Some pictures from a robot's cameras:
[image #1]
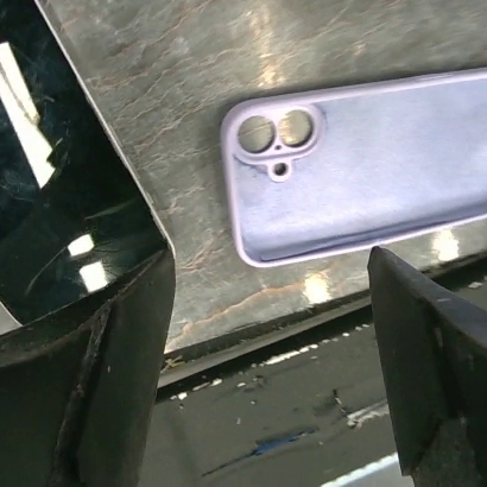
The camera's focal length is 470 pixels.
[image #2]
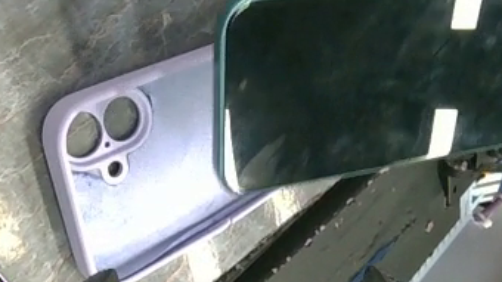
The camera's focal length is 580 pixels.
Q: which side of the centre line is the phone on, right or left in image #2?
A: right
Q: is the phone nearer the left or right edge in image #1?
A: left
